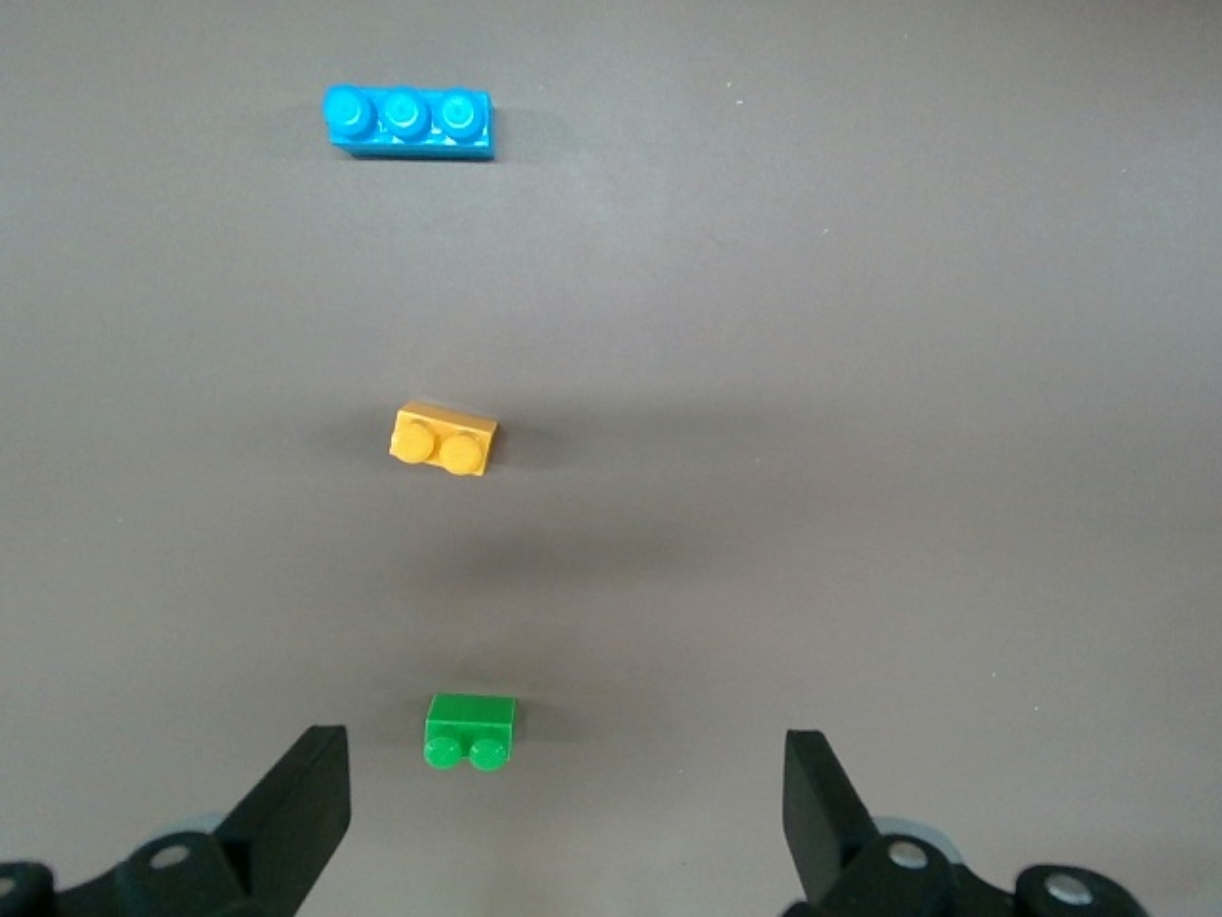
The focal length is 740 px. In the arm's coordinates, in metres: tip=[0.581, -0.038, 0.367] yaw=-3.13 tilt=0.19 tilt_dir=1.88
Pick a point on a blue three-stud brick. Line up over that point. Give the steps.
Blue three-stud brick: at (409, 123)
Spot straight below the gripper: (571, 412)
Offset right in the picture ≈ -0.088 m
Offset up in the picture ≈ 0.185 m
Picture right, in the arm's axes = (cos(yaw), sin(yaw)) = (cos(-3.13), sin(-3.13)) = (-1.000, -0.012)
Picture up, in the arm's axes = (-sin(yaw), cos(yaw)) = (0.012, -1.000)
Move = offset right × picture right + offset up × picture up = -0.088 × (-1.000, -0.012) + 0.185 × (0.012, -1.000) = (0.090, -0.184) m
New position = tip + move = (0.581, -0.038) + (0.090, -0.184) = (0.671, -0.222) m
Distance to move = √(0.090² + (-0.184)²) = 0.205 m
Lined up before the move (within 0.02 m)? 0.205 ≥ 0.02, so no
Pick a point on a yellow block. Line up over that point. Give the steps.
Yellow block: at (451, 440)
Spot straight below the gripper: (571, 412)
Offset right in the picture ≈ -0.076 m
Offset up in the picture ≈ -0.004 m
Picture right, in the arm's axes = (cos(yaw), sin(yaw)) = (cos(-3.13), sin(-3.13)) = (-1.000, -0.012)
Picture up, in the arm's axes = (-sin(yaw), cos(yaw)) = (0.012, -1.000)
Move = offset right × picture right + offset up × picture up = -0.076 × (-1.000, -0.012) + (-0.004) × (0.012, -1.000) = (0.076, 0.005) m
New position = tip + move = (0.581, -0.038) + (0.076, 0.005) = (0.657, -0.033) m
Distance to move = √(0.076² + 0.005²) = 0.076 m
Lined up before the move (within 0.02 m)? 0.076 ≥ 0.02, so no
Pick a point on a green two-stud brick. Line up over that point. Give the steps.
Green two-stud brick: at (468, 726)
Spot straight below the gripper: (571, 412)
Offset right in the picture ≈ -0.083 m
Offset up in the picture ≈ -0.220 m
Picture right, in the arm's axes = (cos(yaw), sin(yaw)) = (cos(-3.13), sin(-3.13)) = (-1.000, -0.012)
Picture up, in the arm's axes = (-sin(yaw), cos(yaw)) = (0.012, -1.000)
Move = offset right × picture right + offset up × picture up = -0.083 × (-1.000, -0.012) + (-0.220) × (0.012, -1.000) = (0.080, 0.221) m
New position = tip + move = (0.581, -0.038) + (0.080, 0.221) = (0.661, 0.183) m
Distance to move = √(0.080² + 0.221²) = 0.235 m
Lined up before the move (within 0.02 m)? 0.235 ≥ 0.02, so no
